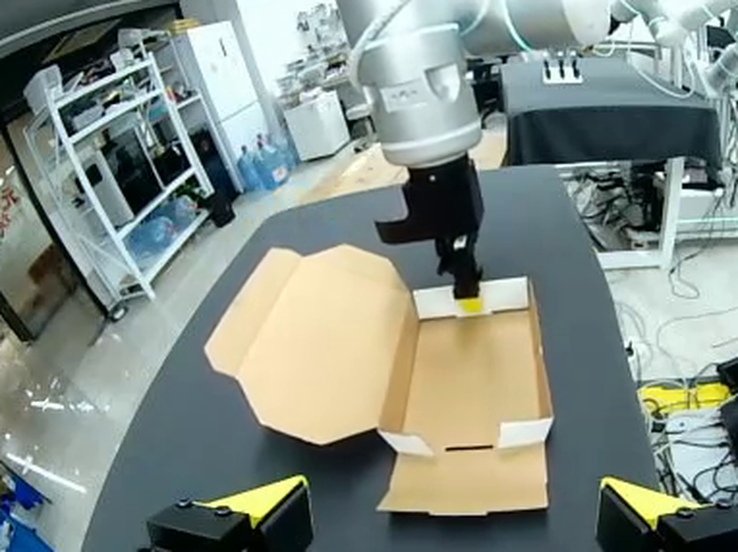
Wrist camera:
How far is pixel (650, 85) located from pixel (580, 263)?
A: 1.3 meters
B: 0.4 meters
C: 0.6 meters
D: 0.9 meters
A
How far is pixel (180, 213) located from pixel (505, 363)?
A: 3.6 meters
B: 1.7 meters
A
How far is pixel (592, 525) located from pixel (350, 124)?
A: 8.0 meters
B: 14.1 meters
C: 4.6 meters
C
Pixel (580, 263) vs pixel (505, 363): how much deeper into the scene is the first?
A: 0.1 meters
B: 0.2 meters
A
